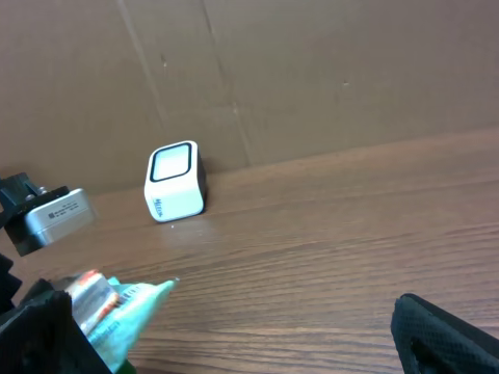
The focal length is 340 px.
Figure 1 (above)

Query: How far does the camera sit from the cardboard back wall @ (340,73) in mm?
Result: About 546 mm from the camera.
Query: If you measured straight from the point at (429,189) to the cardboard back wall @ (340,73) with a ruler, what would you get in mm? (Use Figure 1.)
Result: Looks like 232 mm.
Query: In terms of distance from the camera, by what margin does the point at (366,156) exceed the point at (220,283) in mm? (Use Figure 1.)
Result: The point at (366,156) sits 183 mm further back.
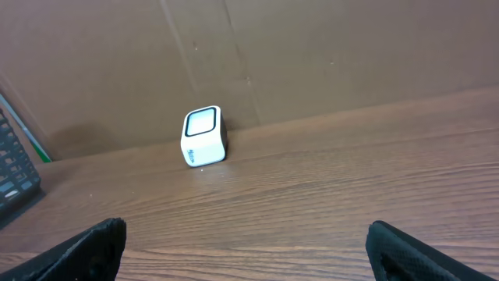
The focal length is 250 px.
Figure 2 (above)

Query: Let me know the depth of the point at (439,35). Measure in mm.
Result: Close to 480 mm.
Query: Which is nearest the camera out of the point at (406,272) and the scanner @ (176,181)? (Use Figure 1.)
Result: The point at (406,272) is closer.
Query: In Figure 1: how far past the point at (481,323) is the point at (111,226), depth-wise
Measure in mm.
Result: The point at (111,226) sits 318 mm further back.
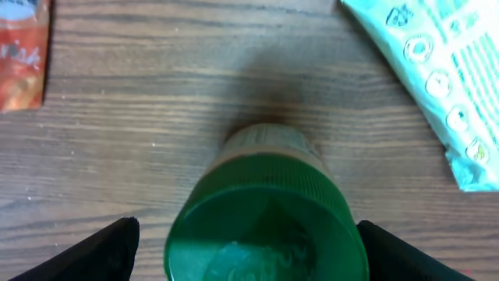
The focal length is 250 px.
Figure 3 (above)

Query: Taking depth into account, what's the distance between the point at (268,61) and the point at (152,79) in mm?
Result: roughly 70 mm
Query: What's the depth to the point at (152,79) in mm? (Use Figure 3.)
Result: 153 mm.
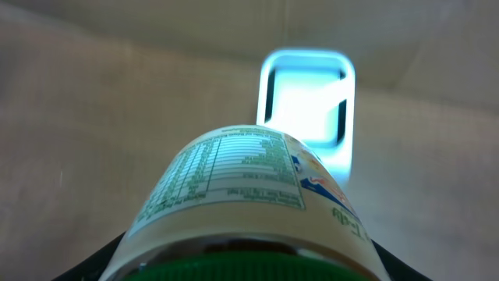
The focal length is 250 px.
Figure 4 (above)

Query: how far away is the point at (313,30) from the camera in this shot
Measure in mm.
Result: 287 mm or so.
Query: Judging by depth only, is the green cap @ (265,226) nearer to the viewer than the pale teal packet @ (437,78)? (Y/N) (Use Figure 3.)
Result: Y
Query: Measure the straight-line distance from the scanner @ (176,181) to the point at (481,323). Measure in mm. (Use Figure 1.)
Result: Around 404 mm, point to point.
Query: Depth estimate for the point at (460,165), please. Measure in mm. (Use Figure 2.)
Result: Estimated at 337 mm.
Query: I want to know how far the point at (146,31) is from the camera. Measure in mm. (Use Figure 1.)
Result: Somewhere near 565 mm.
